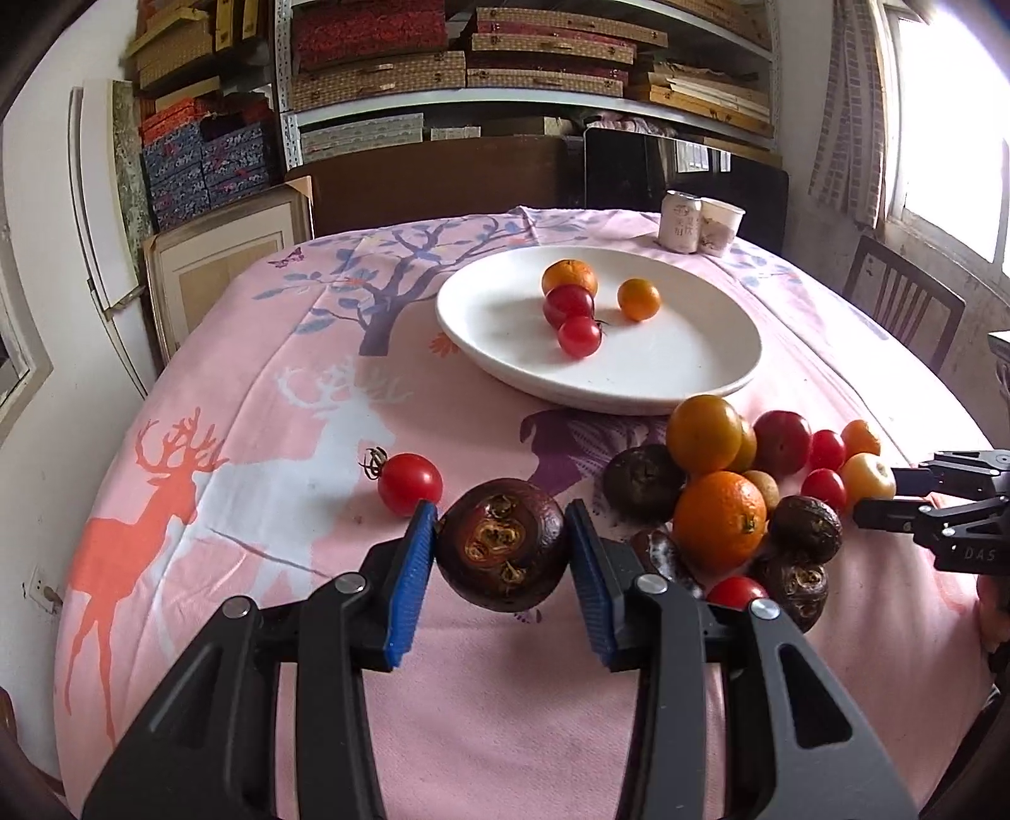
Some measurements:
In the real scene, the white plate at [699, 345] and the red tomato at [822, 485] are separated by 15.8 centimeters, point to point.
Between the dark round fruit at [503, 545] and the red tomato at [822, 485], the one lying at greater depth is the red tomato.
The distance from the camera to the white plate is 28.4 centimeters.
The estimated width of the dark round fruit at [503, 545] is 3.8 centimeters.
